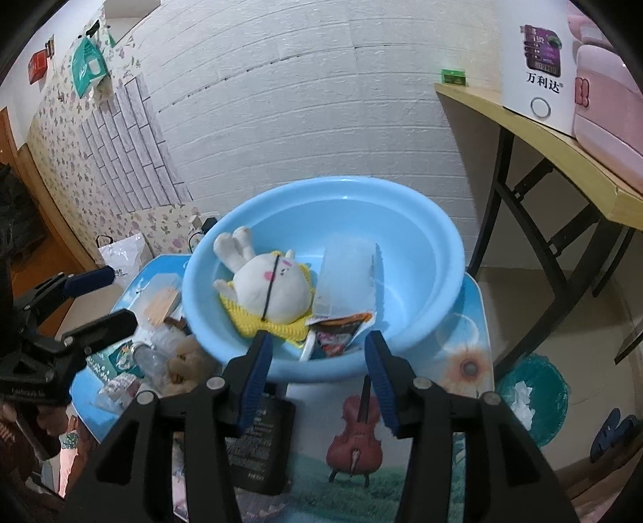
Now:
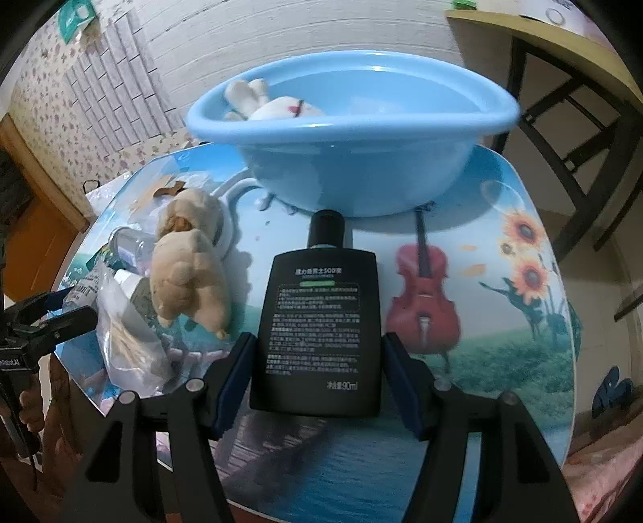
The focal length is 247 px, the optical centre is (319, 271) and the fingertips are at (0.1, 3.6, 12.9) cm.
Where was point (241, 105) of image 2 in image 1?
[227, 261]
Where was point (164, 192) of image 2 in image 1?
[172, 322]
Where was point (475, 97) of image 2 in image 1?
[435, 242]
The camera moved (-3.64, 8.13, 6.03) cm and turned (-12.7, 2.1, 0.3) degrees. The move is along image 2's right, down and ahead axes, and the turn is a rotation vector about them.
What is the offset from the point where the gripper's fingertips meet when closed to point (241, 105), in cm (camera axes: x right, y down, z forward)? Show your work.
Match in image 1: (227, 261)
Lens distortion: too large to triangulate
Depth: about 17.2 cm
Right of the camera: about -6.8 cm
Down from the camera: about -14.6 cm
Offset = (right, down, depth) - fingertips = (-6.8, -14.6, 17.2) - (0.1, 3.6, 12.9) = (-6.9, -18.2, 4.3) cm
Is that point where the fingertips would close? no
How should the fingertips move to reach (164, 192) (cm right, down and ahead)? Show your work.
Match in image 1: (172, 322)
Lens distortion: too large to triangulate
Depth: about 19.2 cm
Right of the camera: about -14.7 cm
Down from the camera: about -7.5 cm
Offset = (right, down, depth) - fingertips = (-14.7, -7.5, 19.2) - (0.1, 3.6, 12.9) = (-14.8, -11.1, 6.3) cm
Is that point where the fingertips would close? no
